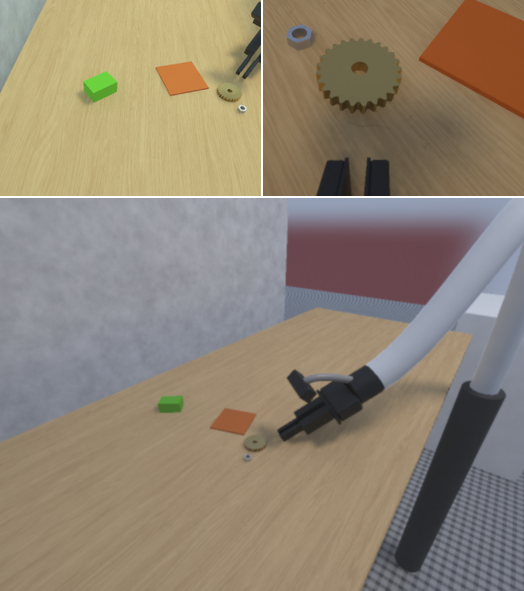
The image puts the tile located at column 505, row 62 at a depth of 145 millimeters.
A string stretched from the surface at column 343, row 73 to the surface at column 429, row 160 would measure 56 millimeters.
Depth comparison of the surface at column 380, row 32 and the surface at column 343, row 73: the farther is the surface at column 380, row 32.
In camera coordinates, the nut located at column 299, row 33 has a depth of 135 millimeters.
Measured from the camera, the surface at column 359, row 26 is 148 millimeters away.
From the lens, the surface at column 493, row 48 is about 150 millimeters away.
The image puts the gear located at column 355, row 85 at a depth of 117 millimeters.
